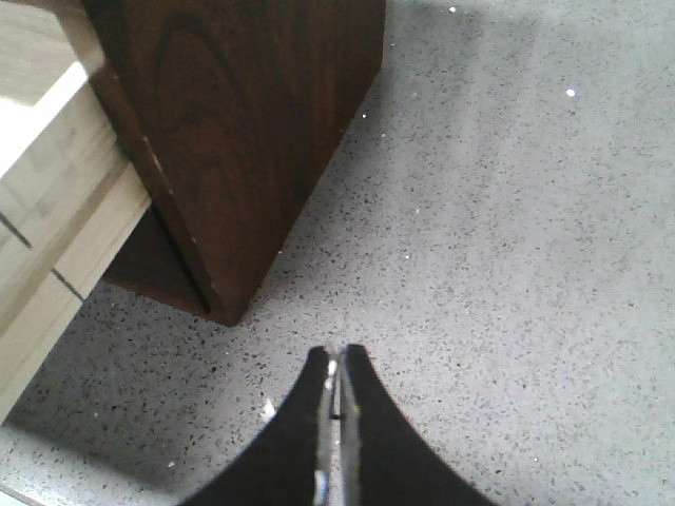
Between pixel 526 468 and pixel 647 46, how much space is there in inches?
14.14

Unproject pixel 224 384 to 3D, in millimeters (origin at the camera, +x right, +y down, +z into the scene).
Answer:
(-63, 77, 280)

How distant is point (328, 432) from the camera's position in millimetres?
82

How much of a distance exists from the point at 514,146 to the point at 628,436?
201 mm

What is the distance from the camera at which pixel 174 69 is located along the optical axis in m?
0.171

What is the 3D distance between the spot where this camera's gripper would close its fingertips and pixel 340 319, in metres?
0.182

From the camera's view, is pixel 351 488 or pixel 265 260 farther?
pixel 265 260

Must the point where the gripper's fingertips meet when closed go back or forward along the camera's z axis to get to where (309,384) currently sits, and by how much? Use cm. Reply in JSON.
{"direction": "back", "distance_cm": 2.3}

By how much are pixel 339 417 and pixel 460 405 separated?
0.595 feet

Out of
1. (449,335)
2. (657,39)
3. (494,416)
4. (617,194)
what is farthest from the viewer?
(657,39)

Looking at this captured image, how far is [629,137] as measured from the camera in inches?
14.58

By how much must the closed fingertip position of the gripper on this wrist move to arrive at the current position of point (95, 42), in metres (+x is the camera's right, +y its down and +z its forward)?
(-0.067, -0.086, 0.024)

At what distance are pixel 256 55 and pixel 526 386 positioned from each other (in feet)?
0.694

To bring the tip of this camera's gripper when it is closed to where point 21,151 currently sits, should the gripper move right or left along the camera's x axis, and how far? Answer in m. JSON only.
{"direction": "left", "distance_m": 0.088}

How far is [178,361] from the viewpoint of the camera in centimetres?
28.9

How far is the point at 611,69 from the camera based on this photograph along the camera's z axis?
1.355 ft

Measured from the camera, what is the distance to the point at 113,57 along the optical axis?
146 mm

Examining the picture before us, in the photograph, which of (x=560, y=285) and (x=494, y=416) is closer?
(x=494, y=416)

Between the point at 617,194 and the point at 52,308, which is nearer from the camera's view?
the point at 52,308

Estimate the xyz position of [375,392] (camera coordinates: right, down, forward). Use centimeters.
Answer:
(0.6, 2.7, 9.2)

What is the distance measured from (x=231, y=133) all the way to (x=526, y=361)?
7.65 inches

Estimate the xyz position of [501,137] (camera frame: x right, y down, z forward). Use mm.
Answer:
(116, -76, 375)

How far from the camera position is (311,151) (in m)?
0.322

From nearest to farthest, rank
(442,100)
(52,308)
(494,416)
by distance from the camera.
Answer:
(52,308) → (494,416) → (442,100)

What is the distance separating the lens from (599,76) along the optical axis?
16.06 inches

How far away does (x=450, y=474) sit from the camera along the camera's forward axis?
0.228ft

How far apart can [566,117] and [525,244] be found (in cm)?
12.3
